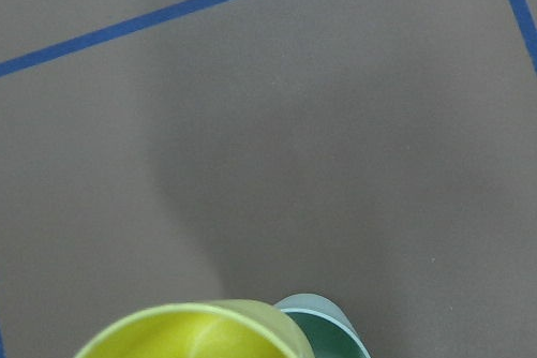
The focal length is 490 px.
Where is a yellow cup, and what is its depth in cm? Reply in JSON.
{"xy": [227, 348], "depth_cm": 22.4}
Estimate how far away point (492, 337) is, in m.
0.314
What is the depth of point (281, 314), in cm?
20.5
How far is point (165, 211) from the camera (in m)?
0.347
